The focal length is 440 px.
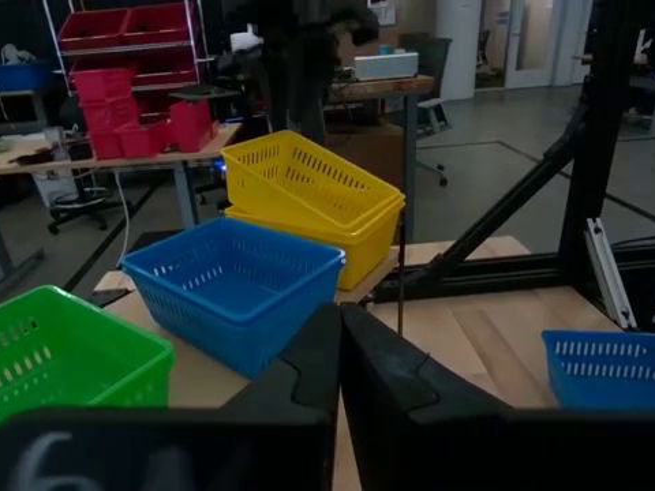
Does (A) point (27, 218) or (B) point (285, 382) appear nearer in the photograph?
(B) point (285, 382)

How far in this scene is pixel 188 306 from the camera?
298 millimetres

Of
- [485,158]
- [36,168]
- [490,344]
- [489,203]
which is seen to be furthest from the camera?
[485,158]

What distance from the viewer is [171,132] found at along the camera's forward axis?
6.465ft

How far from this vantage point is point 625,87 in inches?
21.81

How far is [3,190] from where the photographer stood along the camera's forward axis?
11.832 feet

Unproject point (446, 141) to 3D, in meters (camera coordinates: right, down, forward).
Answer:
(1.315, -1.156, 4.963)

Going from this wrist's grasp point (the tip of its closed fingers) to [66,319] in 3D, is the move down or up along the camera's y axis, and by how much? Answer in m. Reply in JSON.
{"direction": "down", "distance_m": 0.033}

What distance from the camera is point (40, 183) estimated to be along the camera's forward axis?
3.394 metres

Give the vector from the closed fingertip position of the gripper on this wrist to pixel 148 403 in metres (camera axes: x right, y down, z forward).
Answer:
(-0.102, 0.066, 0.124)

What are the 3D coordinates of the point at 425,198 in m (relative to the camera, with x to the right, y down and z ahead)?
(0.751, -0.365, 3.468)

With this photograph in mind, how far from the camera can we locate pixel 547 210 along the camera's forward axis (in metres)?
3.129

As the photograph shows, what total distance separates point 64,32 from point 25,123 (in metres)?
0.819

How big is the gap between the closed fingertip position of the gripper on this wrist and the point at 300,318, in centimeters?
21.2

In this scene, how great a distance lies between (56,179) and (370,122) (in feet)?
8.538

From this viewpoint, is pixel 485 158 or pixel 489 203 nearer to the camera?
pixel 489 203

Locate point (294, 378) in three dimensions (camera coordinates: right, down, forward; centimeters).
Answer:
(-0.5, 2.0, 6.7)

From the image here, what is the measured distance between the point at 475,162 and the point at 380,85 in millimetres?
2491

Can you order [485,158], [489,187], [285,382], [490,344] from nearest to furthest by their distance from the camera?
[285,382], [490,344], [489,187], [485,158]

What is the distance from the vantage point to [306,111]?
443 mm

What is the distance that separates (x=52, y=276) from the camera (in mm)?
2583

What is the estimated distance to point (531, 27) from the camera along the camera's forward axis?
6041 mm

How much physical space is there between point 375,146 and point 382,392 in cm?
228.5

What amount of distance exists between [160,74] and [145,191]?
1.020 meters

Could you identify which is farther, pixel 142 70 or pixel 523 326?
pixel 142 70

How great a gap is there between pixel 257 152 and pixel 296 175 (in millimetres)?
54

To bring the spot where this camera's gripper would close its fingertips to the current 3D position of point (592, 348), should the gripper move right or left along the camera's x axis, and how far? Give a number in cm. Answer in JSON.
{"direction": "right", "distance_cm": 28.0}
